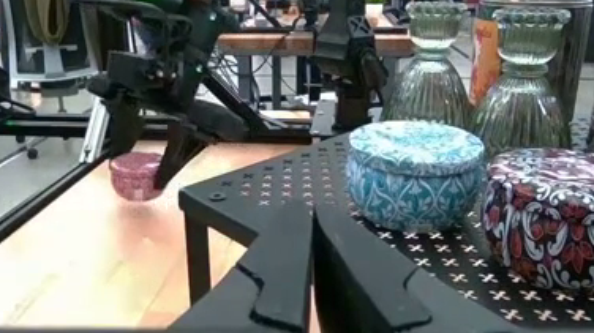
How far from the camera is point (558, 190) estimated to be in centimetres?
17.6

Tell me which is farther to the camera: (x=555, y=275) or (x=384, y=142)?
(x=384, y=142)

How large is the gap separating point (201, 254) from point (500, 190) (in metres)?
0.163

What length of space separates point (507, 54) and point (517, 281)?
0.482ft

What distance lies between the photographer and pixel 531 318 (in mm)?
170

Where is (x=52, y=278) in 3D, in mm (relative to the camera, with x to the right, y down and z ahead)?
(-213, 98, 436)

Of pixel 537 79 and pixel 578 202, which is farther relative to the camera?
pixel 537 79

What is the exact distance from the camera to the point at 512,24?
11.06 inches

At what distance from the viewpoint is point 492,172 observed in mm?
200

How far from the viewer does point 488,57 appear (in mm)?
322

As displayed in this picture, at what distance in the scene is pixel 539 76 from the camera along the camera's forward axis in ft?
0.936

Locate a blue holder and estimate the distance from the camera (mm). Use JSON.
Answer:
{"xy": [414, 172], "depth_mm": 214}

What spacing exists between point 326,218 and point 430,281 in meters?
0.028

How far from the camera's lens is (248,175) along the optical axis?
0.293 m

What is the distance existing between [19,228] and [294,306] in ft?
1.777

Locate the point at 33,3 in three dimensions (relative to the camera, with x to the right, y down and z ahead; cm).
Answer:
(-118.0, -73.0, 216.8)

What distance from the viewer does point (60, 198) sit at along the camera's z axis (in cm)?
58.8

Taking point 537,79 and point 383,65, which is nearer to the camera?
point 537,79
